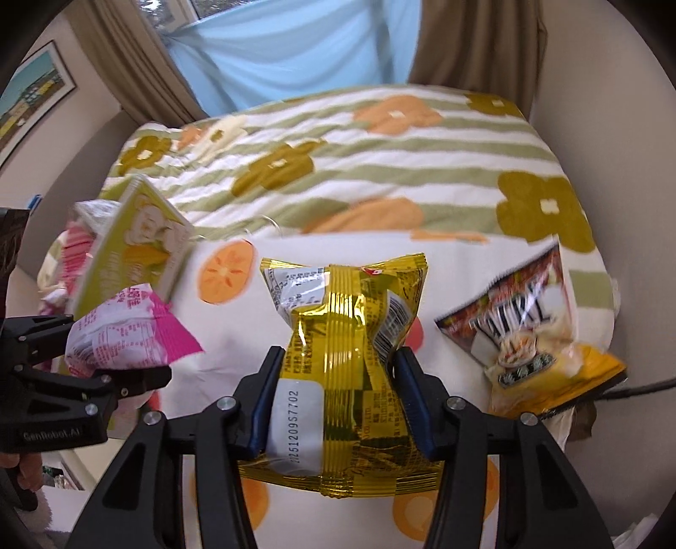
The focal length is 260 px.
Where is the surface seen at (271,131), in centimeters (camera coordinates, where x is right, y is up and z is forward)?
(-24.7, 57.6, 81.0)

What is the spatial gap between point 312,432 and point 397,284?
5.6 centimetres

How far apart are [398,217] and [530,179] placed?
0.36 m

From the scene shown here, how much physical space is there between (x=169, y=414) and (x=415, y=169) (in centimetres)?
65.5

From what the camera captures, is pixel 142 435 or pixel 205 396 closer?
pixel 142 435

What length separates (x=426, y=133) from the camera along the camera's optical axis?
62.1cm

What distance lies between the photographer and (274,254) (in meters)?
0.28

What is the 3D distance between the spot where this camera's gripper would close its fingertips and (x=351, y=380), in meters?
0.06

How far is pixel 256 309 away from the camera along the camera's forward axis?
0.810 feet

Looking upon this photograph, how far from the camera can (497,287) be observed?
159 mm

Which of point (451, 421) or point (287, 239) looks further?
point (287, 239)

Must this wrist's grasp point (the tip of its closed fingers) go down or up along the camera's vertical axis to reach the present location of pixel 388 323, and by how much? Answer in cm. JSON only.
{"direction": "up", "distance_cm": 2.4}

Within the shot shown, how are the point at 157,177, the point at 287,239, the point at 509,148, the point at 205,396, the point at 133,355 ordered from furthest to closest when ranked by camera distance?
1. the point at 157,177
2. the point at 509,148
3. the point at 287,239
4. the point at 205,396
5. the point at 133,355

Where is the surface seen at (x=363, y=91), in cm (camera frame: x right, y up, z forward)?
(9.3, 74.4, 77.9)

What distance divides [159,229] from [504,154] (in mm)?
764

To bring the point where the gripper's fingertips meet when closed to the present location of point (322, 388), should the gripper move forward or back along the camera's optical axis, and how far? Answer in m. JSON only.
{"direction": "back", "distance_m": 0.057}

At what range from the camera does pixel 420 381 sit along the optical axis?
0.08 meters

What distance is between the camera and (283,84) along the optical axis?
104.8 cm

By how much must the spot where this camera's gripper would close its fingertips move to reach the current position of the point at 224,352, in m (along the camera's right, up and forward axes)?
(-0.112, -0.026, 0.101)

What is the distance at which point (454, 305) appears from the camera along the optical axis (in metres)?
0.20

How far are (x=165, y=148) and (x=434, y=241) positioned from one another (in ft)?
4.21

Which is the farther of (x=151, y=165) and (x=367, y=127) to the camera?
(x=151, y=165)

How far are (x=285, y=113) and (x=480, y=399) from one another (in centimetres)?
106.4

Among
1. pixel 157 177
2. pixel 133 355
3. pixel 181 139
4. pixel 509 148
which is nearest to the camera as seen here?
pixel 133 355

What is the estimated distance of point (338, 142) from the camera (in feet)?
2.19

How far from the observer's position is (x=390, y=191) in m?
0.54

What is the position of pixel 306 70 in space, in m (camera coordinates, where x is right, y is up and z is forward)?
(-0.168, 1.106, 0.973)
